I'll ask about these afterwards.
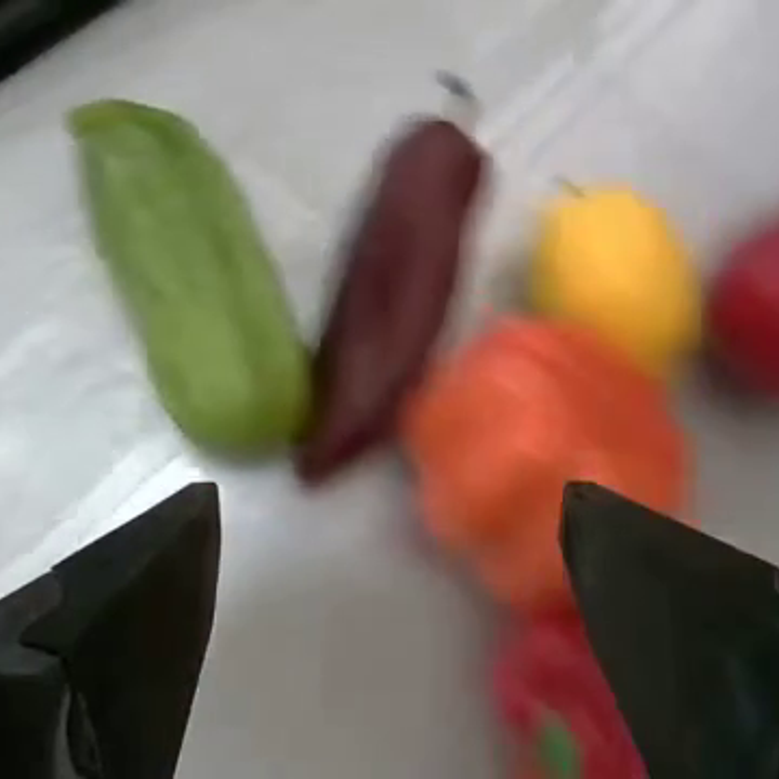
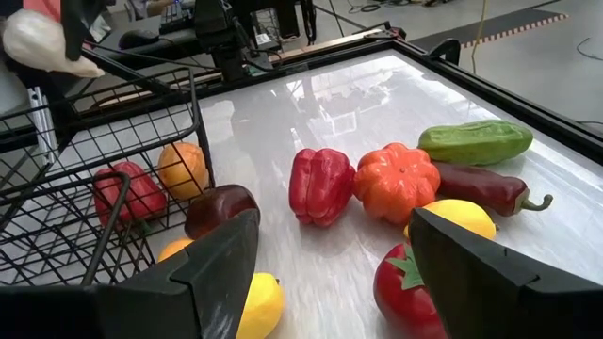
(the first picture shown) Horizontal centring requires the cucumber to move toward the right.
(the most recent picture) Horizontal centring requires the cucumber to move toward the left.
